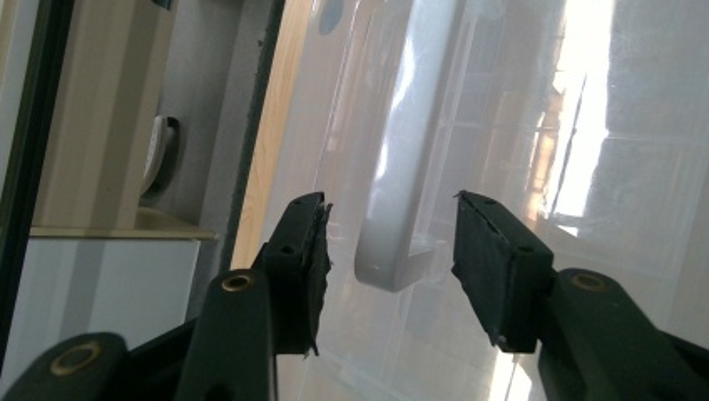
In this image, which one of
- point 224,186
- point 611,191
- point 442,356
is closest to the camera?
point 611,191

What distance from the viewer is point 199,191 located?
162.1 cm

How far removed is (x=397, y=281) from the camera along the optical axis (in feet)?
0.333

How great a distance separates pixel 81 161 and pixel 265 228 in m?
1.010

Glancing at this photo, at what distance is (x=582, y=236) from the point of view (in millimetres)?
260

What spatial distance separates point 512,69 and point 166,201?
1831mm

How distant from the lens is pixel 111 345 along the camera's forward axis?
56 mm

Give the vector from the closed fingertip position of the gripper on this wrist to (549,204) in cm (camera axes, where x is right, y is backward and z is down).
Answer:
(13.7, -16.0, -0.4)

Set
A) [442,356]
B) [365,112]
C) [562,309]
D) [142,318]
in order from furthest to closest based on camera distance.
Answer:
[142,318] → [365,112] → [442,356] → [562,309]

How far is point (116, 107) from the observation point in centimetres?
116.9

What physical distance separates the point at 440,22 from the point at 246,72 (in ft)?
5.142

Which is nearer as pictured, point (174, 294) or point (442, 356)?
point (442, 356)

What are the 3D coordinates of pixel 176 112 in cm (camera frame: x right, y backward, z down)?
(-89.7, -181.1, -43.6)

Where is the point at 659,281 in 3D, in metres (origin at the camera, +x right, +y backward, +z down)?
(0.196, -0.232, 0.053)

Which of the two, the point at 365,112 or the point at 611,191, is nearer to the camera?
the point at 611,191

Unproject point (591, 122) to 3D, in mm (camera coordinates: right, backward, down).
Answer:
(172, -263, -56)

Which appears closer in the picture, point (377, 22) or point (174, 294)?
point (377, 22)

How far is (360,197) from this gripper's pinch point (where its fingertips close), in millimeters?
264

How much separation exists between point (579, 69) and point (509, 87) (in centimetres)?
5.1

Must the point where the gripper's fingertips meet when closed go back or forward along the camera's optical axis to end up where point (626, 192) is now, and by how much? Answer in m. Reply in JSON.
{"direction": "forward", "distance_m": 0.134}

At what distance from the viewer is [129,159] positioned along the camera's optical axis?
4.027 ft

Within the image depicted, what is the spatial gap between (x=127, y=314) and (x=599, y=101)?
1504mm

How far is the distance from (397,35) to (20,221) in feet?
2.938

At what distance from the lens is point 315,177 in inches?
16.44

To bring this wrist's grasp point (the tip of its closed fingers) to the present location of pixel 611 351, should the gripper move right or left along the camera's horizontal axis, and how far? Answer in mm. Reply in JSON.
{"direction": "right", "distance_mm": 27}

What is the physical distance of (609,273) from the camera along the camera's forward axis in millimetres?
248

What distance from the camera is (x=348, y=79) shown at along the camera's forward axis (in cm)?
40.5
